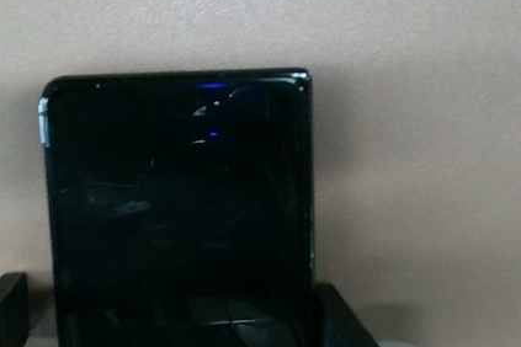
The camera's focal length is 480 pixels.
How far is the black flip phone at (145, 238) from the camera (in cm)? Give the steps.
Actual span: about 6.6 cm
Edges: (52, 242), (313, 231)
Span in the image = sqrt((313 - 52)^2 + (242 - 231)^2) = 261 px
Depth = focal length * actual span / span in the image = 480 * 6.6 / 261 = 12.1 cm
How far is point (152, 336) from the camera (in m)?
0.12
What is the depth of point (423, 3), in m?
0.13
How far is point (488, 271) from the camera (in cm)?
13.6
